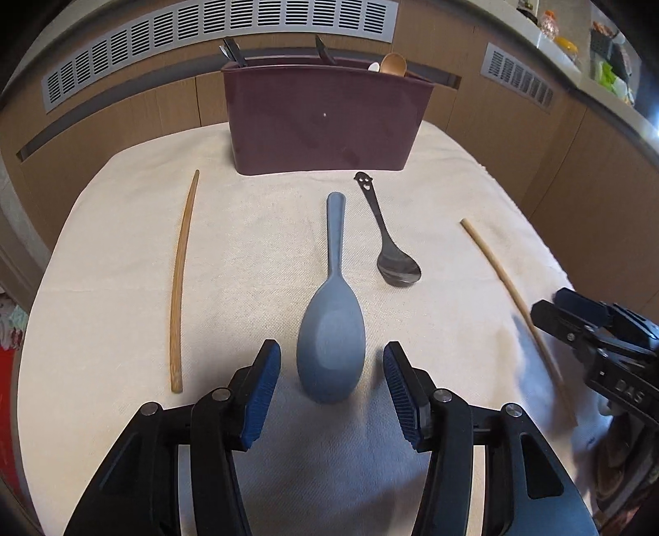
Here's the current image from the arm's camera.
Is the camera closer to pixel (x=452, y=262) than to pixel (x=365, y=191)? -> yes
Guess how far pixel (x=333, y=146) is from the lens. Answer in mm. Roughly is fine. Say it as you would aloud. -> two hundred nine millimetres
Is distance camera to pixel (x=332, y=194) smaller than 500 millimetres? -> yes
